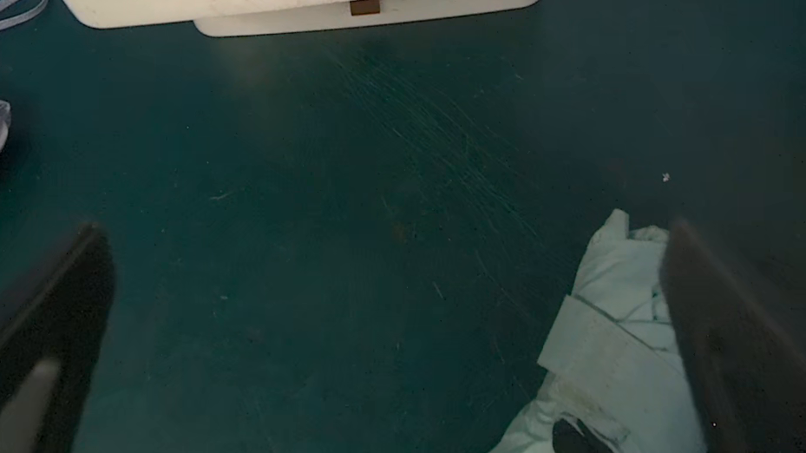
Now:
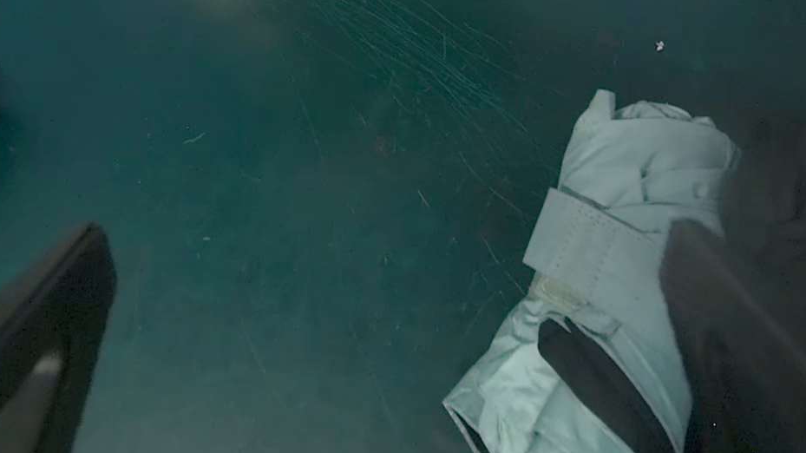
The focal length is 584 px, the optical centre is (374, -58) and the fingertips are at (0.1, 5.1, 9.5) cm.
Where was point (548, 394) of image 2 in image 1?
out of view
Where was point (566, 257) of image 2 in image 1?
[581, 362]
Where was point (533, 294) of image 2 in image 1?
[545, 395]
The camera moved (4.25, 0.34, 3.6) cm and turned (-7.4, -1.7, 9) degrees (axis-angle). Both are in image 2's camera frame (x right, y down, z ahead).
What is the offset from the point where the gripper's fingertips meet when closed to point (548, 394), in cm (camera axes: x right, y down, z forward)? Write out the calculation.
Same point in image 1: out of view, so can't triangulate
Depth ≈ 19.6 cm
Right of the camera ≈ 5.9 cm
Down from the camera ≈ 14.2 cm
Offset = (right, down, depth) − fingertips = (5.9, 14.2, 19.6) − (0.1, 5.1, 9.5) = (5.8, 9.1, 10.1) cm
Between the fingers? no
